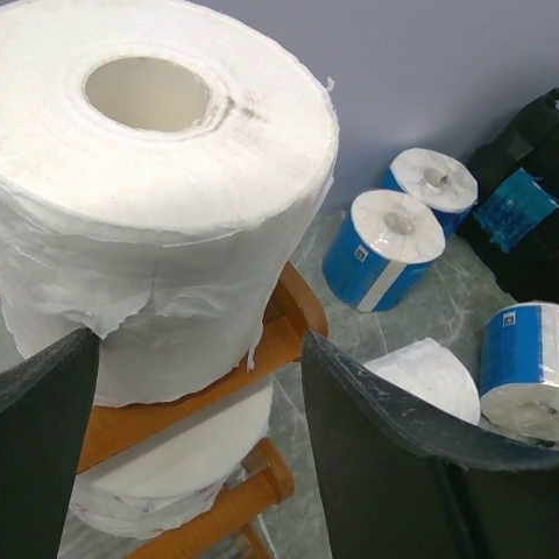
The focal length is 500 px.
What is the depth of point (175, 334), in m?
0.149
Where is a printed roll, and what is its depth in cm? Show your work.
Location: (389, 243)
Endpoints: (340, 299), (418, 201)
Size in the image = √((418 - 340)² + (299 - 201)²) = 125 px
Physical size ≈ 14.4 cm
Depth = focal length · physical size / size in the image = 500 · 14.4 / 125 = 57.6 cm
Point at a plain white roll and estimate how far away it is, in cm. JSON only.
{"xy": [64, 111], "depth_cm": 13.1}
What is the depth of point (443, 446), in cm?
6.8
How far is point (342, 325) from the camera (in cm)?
59.6
